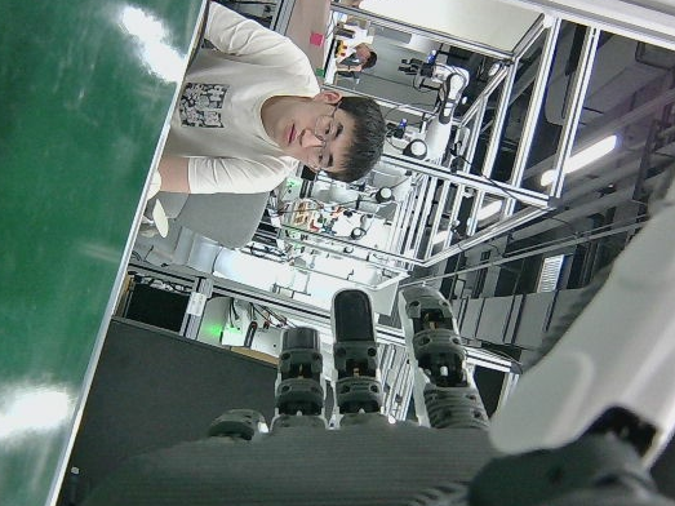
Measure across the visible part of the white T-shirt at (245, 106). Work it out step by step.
Actual size ~ 41.9 cm
Endpoints: (217, 191), (271, 31)
Size in pixels = sqrt((271 - 217)**2 + (191 - 31)**2) = 169 px
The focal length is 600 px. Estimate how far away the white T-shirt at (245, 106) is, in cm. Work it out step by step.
Distance = focal length * actual size / size in pixels = 600 * 41.9 / 169 = 148.8 cm
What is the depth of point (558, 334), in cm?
10.2
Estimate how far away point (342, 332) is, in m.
0.26
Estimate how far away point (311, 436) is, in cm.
10.9
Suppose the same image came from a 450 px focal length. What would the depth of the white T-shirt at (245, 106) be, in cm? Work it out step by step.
Distance = focal length * actual size / size in pixels = 450 * 41.9 / 169 = 111.6 cm
